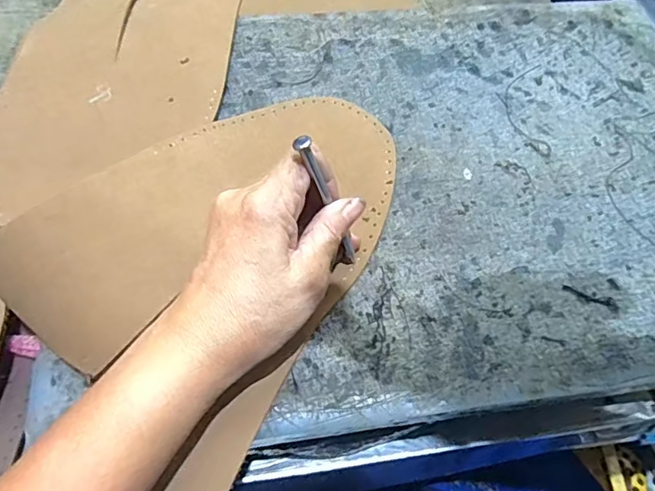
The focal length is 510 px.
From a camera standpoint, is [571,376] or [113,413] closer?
[113,413]

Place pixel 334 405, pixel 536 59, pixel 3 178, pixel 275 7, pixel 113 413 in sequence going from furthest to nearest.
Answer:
pixel 275 7 → pixel 536 59 → pixel 3 178 → pixel 334 405 → pixel 113 413

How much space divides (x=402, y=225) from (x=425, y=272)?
0.033 meters

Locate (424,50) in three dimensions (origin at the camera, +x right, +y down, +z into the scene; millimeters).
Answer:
(74, -149, 379)

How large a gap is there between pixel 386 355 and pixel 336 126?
154 millimetres

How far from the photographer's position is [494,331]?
0.285 m

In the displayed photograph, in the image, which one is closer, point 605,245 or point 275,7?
point 605,245

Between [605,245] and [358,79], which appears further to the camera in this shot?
[358,79]

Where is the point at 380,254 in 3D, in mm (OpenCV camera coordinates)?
(32, 5, 302)

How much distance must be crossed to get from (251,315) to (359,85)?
20.7 cm

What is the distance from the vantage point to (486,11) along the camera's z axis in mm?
401

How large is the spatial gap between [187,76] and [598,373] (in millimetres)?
308

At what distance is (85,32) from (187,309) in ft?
0.776

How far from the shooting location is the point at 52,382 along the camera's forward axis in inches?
10.10

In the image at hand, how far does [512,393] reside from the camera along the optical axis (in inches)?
10.63

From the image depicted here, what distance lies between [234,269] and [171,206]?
84mm

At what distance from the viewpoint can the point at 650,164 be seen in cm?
34.6

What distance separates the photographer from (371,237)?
0.304m

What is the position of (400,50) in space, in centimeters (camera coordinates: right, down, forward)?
(5.6, -14.8, 37.7)

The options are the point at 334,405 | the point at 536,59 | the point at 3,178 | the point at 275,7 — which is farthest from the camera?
the point at 275,7

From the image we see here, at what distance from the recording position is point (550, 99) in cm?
36.7

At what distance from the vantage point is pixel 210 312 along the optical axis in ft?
0.733

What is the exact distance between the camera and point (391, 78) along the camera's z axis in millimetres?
363
